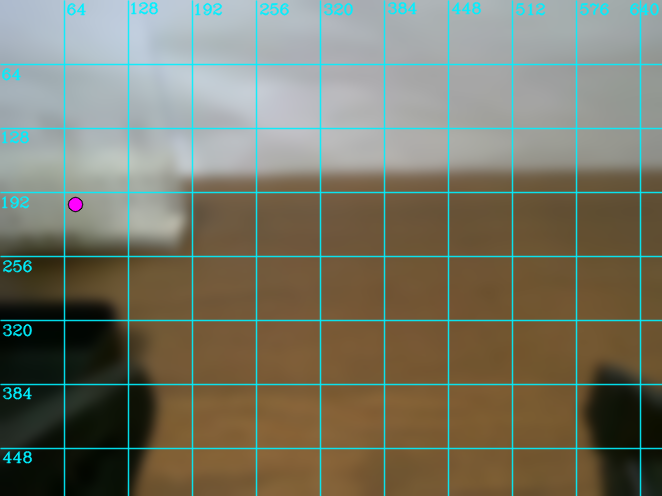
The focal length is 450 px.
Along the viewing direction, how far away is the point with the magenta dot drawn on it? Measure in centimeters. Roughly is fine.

44 cm

